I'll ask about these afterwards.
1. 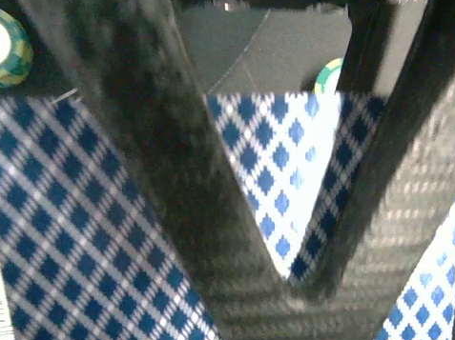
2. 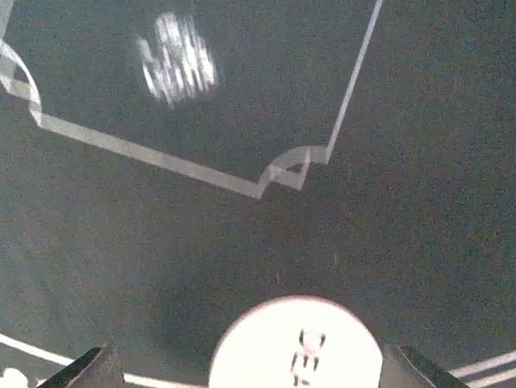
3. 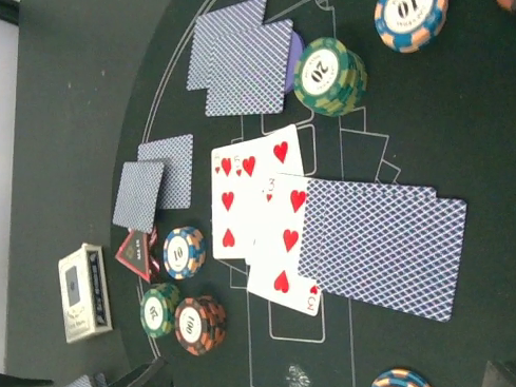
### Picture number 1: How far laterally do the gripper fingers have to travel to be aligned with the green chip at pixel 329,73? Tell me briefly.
2.8 centimetres to the right or so.

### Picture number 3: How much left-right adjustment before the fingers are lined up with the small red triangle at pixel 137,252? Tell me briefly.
About 16.7 centimetres to the left.

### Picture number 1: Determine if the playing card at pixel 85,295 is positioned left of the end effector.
Yes

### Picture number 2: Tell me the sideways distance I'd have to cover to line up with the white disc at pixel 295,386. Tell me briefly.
Should be 1.1 centimetres to the right.

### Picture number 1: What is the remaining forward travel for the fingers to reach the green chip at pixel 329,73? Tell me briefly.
The green chip at pixel 329,73: 15.6 centimetres.

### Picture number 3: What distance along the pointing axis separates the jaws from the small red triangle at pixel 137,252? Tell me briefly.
25.3 centimetres from the fingertips.

